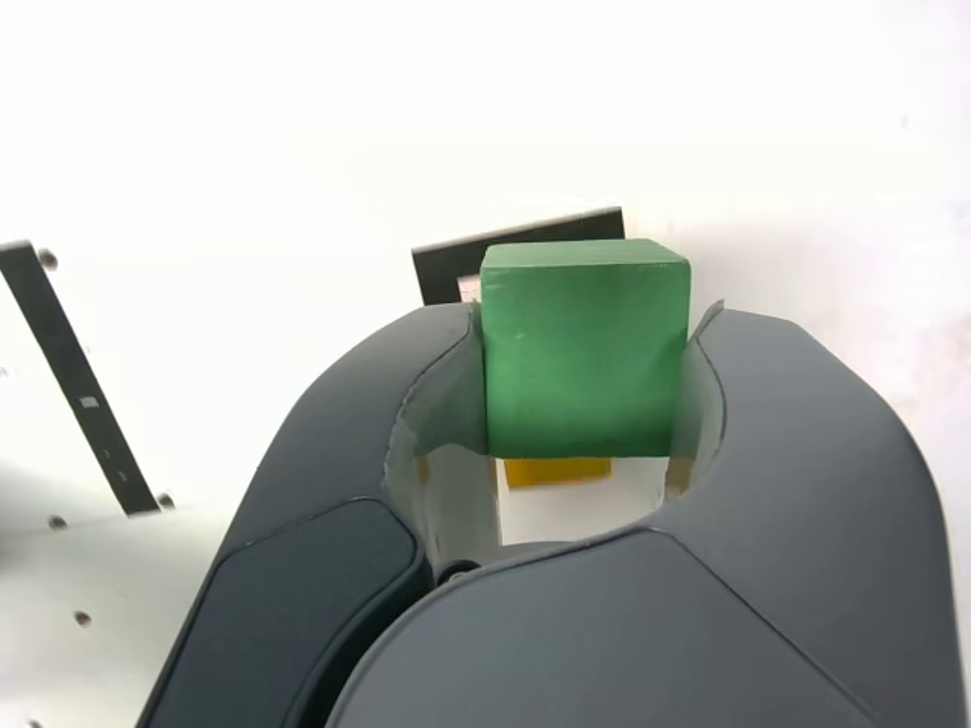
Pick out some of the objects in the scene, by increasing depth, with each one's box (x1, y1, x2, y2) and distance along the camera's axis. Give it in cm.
black strip: [0, 241, 159, 514]; 27.6 cm
black strip: [413, 208, 625, 305]; 27.7 cm

